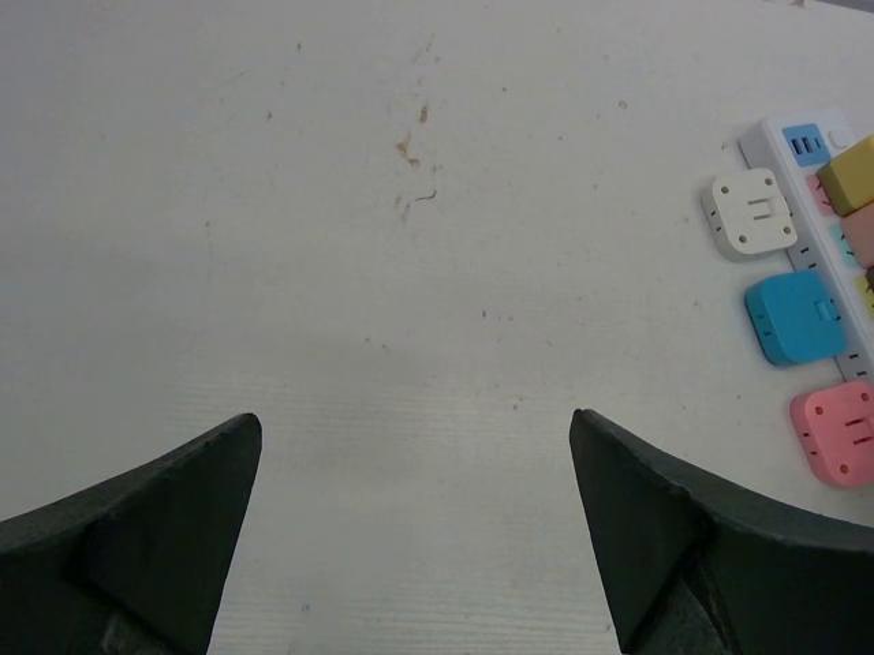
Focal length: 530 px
Prompt: Does the pink plug at (833, 419) appear on the right-hand side relative to the gripper? Format: JSON
Response: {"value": true}

Prompt: How far is the white plug at (744, 204) from the end effector fingertips, in centimetres? A rough figure will do. Format: JSON
Response: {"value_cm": 36}

Prompt: What's the approach distance from the fingertips to the pink plug at (833, 419), in centimetres? A rough figure will do. Format: JSON
Response: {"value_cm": 11}

